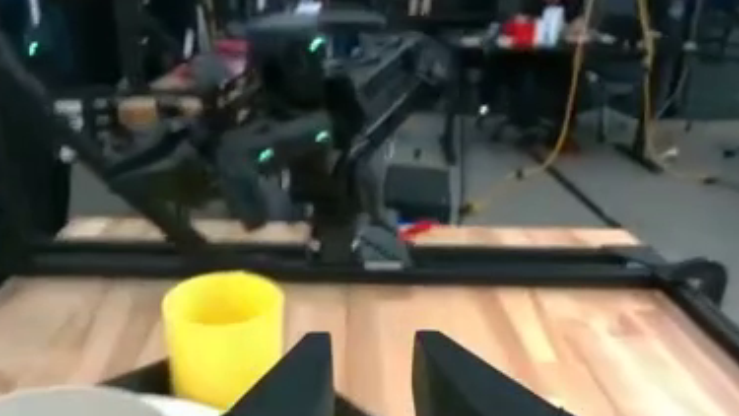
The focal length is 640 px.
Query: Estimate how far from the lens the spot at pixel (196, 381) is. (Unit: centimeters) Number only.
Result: 45.5
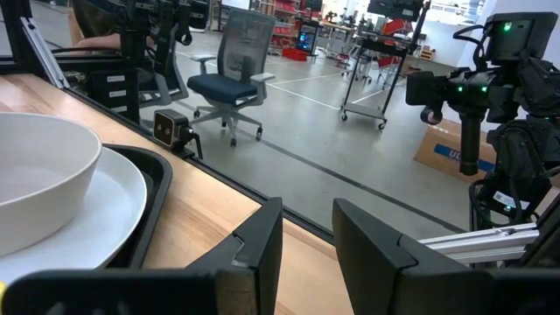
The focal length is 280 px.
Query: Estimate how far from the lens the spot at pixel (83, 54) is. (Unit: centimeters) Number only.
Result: 72.4
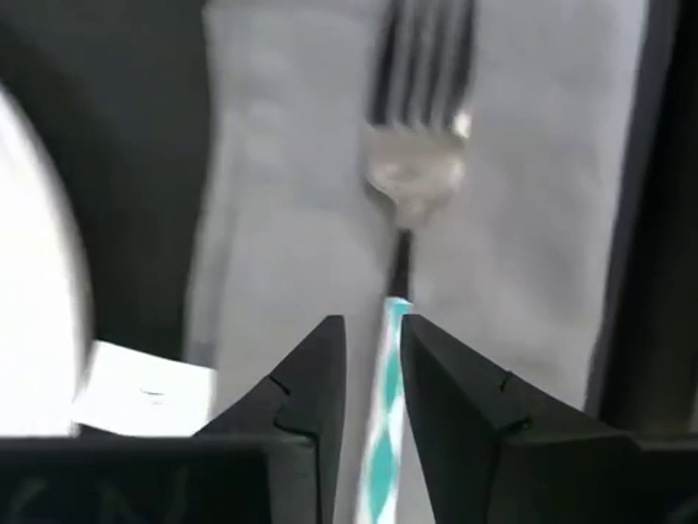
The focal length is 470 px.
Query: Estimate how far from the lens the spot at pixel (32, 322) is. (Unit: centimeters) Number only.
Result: 16.2
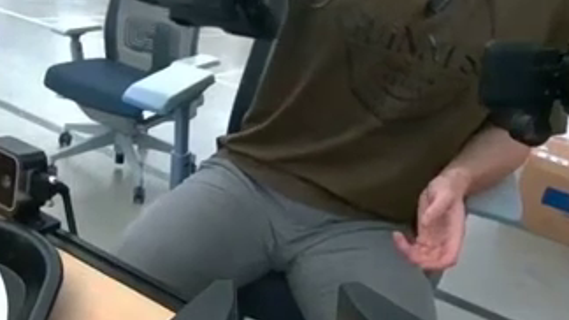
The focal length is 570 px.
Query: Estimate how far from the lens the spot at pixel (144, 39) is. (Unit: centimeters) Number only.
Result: 254.6
